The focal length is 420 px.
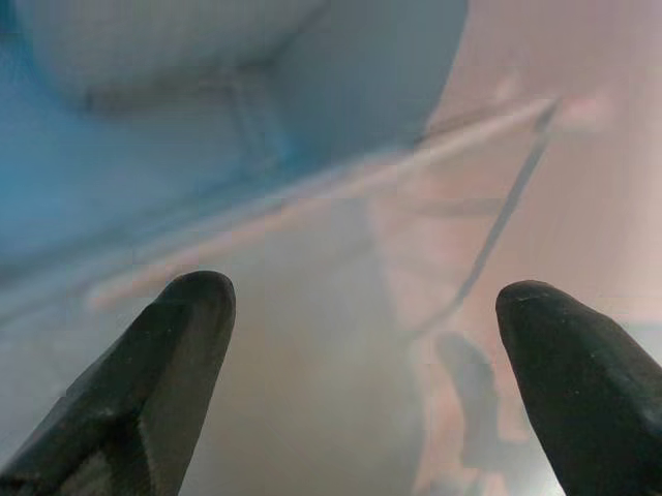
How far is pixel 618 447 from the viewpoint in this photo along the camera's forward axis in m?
0.06

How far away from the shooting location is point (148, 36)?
252 mm

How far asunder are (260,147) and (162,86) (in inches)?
3.70

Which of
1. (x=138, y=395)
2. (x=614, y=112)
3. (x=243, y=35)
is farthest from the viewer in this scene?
(x=243, y=35)

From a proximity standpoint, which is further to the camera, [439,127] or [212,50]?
[212,50]

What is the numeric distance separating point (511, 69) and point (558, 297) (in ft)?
0.48

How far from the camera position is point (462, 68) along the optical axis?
0.704 feet

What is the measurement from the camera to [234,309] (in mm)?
100

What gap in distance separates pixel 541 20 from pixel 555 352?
157 millimetres

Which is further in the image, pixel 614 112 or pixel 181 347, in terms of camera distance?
pixel 614 112

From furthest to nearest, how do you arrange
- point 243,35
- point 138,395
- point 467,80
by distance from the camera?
point 243,35 > point 467,80 > point 138,395

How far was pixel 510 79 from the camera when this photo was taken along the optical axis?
196 mm

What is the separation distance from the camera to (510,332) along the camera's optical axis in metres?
0.09

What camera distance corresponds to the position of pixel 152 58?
0.28 meters

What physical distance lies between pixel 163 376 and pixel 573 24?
0.625 ft

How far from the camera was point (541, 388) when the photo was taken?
8.1 cm

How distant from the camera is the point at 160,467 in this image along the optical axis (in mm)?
64

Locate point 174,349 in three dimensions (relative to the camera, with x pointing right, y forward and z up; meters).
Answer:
(-0.026, 0.067, -0.016)

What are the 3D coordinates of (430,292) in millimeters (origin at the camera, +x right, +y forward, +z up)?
(63, 274, -30)

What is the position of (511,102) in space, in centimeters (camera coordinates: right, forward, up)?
(8.5, 20.1, 6.9)

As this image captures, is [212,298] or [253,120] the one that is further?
[253,120]

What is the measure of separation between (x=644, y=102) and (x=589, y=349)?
138 millimetres
